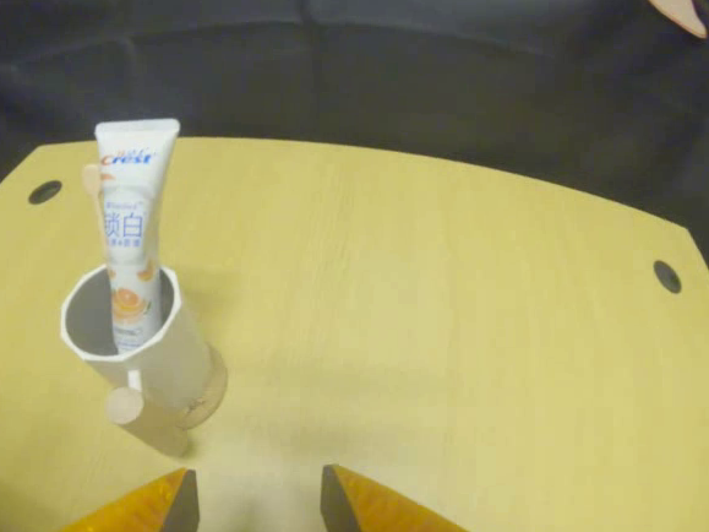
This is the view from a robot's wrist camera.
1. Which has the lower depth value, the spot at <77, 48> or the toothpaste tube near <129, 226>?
toothpaste tube near <129, 226>
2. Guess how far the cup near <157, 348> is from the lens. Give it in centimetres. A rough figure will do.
18
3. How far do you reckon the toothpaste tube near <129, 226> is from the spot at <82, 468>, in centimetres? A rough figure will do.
22
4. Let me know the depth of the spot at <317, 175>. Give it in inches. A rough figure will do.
18
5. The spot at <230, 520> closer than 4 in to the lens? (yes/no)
No.
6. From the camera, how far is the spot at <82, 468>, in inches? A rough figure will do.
8
